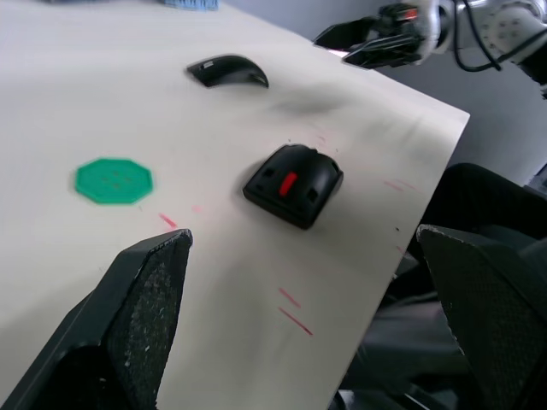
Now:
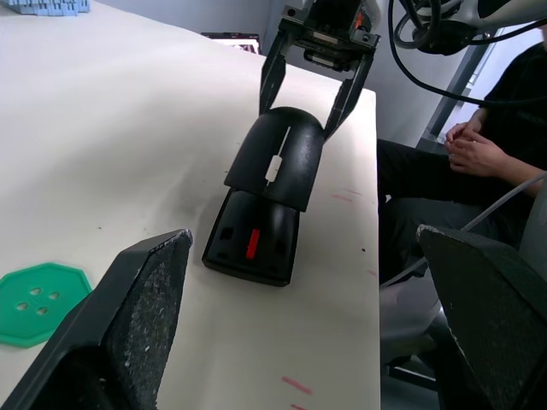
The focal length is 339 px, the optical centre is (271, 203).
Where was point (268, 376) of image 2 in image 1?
[267, 282]
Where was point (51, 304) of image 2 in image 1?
[123, 184]
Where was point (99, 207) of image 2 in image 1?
[177, 138]
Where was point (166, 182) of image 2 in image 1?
[235, 135]
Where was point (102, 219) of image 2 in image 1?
[176, 145]
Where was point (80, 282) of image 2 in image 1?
[146, 177]
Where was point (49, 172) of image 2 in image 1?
[149, 107]
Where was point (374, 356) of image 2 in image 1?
[372, 306]
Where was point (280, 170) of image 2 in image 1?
moved
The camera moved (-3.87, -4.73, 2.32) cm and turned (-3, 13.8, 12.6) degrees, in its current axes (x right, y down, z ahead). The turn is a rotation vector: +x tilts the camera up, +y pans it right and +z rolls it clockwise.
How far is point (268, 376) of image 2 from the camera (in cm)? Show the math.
Same point in image 1: (267, 282)
Lens distortion: small
Without the rotation = (267, 282) rotated by (3, -13.8, -12.6) degrees = (201, 273)
Parallax in y = 273 - 376 = -103 px
Pixels from centre = 273 - 203 = 70 px
Depth = (focal length * move down - pixels from centre * move ahead) / parallax = (339 * (-4.73) - 70 * 2.32) / (-103) = (-1603.47 - 162.4) / (-103) = -1765.87 / (-103) = 17.1 cm
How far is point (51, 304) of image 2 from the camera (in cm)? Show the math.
Same point in image 1: (123, 184)
Lens distortion: small
Without the rotation = (123, 184) rotated by (3, -13.8, -12.6) degrees = (9, 210)
Parallax in y = 210 - 304 = -94 px
Pixels from centre = 210 - 203 = 7 px
Depth = (focal length * move down - pixels from centre * move ahead) / parallax = (339 * (-4.73) - 7 * 2.32) / (-94) = (-1603.47 - 16.24) / (-94) = -1619.71 / (-94) = 17.2 cm
